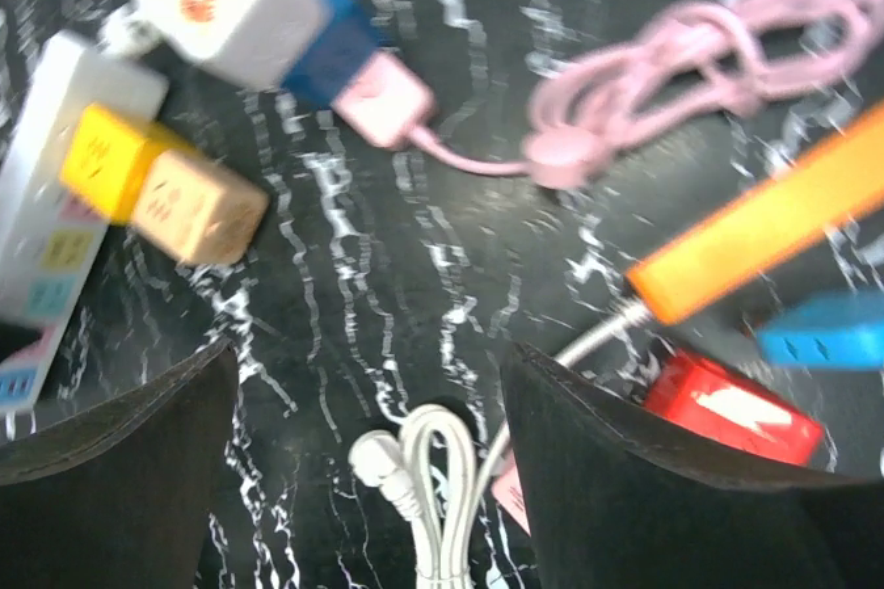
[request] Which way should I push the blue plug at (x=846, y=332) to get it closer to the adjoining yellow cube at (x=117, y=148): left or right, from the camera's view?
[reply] Left
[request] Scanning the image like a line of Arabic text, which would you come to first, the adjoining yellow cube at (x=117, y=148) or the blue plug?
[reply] The blue plug
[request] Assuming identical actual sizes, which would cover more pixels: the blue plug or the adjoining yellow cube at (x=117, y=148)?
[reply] The blue plug
